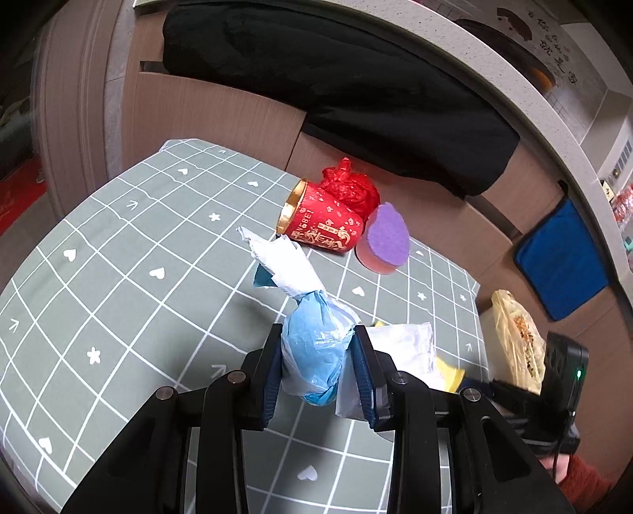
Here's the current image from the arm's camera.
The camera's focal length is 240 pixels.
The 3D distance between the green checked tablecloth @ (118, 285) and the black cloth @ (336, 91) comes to 34.8 cm.
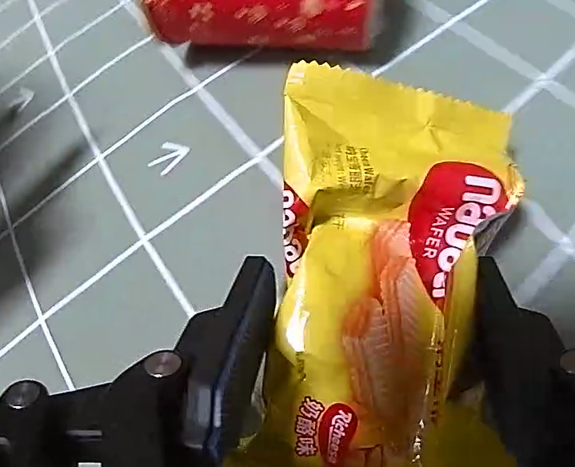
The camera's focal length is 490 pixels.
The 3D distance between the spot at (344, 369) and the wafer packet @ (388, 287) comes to 2.0 cm.
